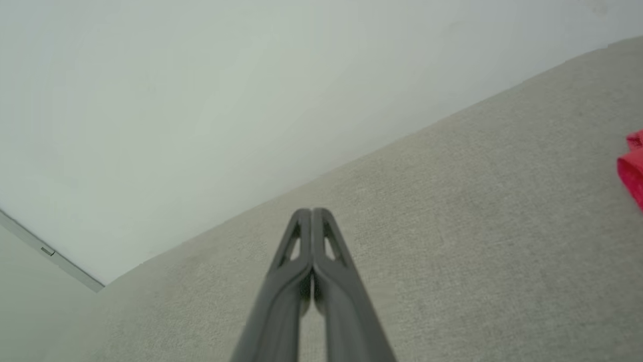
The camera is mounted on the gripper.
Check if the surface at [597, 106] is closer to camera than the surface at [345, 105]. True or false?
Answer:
True.
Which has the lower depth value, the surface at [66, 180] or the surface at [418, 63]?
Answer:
The surface at [418, 63].
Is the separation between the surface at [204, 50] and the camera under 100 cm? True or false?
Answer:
True.
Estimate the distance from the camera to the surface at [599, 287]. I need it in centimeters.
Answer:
19.3 cm.
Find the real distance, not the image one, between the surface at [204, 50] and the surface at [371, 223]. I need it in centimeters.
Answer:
47.3 cm.
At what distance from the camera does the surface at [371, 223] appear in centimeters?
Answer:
34.3 cm.
